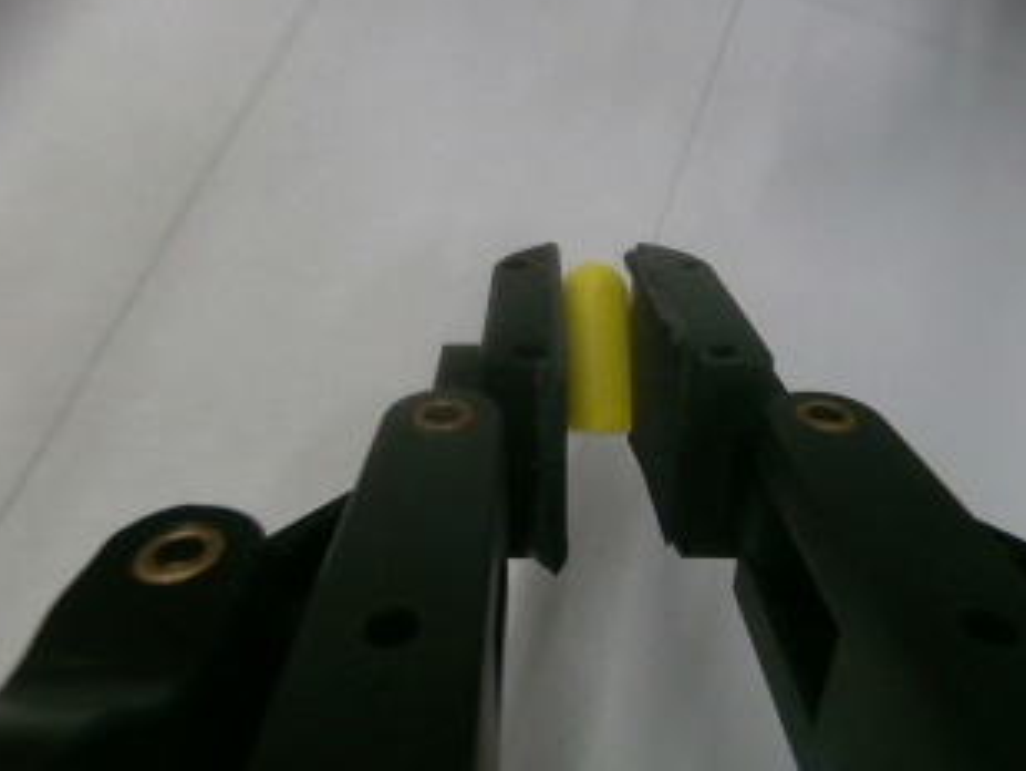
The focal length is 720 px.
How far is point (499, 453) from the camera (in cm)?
7.4
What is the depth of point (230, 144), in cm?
15.3
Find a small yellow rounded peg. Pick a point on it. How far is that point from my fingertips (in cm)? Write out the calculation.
Where the fingertips would meet: at (576, 341), depth ≈ 10.8 cm
Small yellow rounded peg: at (599, 363), depth ≈ 10.2 cm
Ahead = object depth - fingertip depth = 10.2 - 10.8 = -0.6 cm
Right of the fingertips ≈ 0.3 cm
Down from the fingertips ≈ 0.3 cm
Distance = √(ahead² + right² + down²) = √((-0.6)² + 0.3² + 0.3²) = 0.7 cm
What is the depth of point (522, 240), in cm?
15.0
